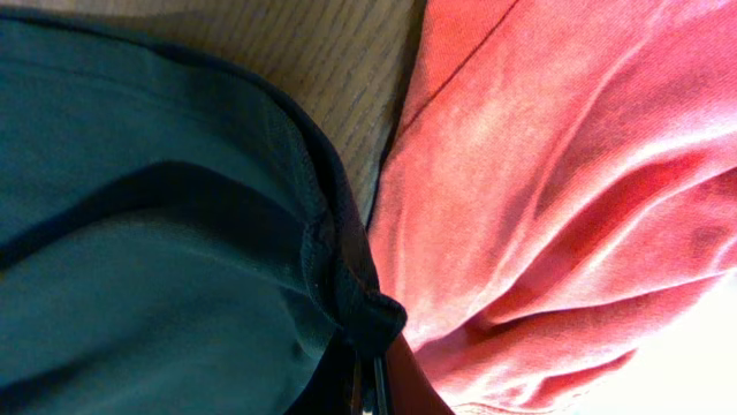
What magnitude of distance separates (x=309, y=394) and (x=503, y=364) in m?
0.118

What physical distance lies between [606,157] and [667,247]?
1.74 inches

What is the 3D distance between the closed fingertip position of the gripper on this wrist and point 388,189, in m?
0.063

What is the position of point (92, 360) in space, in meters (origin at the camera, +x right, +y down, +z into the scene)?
(-0.137, 0.078, 0.186)

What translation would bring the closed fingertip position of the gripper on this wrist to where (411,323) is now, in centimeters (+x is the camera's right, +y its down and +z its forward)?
(2.0, 1.5, 6.5)

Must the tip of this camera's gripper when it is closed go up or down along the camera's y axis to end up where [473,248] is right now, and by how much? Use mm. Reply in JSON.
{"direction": "up", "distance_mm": 19}

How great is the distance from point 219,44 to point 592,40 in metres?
0.126

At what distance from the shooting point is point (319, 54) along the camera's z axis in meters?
0.137

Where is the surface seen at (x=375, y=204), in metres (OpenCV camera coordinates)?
(0.004, -0.001, 0.150)

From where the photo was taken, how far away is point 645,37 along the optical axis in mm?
106

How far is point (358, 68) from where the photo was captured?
0.137 m

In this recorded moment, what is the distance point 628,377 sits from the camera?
0.171 meters

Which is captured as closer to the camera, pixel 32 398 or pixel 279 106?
pixel 279 106

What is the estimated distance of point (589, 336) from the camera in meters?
0.142

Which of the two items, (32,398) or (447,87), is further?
(32,398)

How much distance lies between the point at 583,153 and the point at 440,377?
0.353 feet

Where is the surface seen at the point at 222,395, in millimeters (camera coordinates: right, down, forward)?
(-74, 99, 193)

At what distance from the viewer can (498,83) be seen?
0.118 metres

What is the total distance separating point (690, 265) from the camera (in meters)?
0.127

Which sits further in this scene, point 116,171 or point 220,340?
point 220,340

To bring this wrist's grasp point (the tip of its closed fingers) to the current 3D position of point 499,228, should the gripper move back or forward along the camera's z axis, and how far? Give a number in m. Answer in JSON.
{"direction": "forward", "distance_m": 0.040}

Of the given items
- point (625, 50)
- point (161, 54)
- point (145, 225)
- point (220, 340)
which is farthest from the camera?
point (220, 340)

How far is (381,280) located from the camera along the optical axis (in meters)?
0.154

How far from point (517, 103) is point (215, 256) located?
13.0cm

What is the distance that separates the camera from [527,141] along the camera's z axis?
123mm

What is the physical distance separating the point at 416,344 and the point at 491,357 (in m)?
0.033

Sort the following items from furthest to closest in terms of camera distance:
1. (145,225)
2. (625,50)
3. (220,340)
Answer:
(220,340)
(145,225)
(625,50)
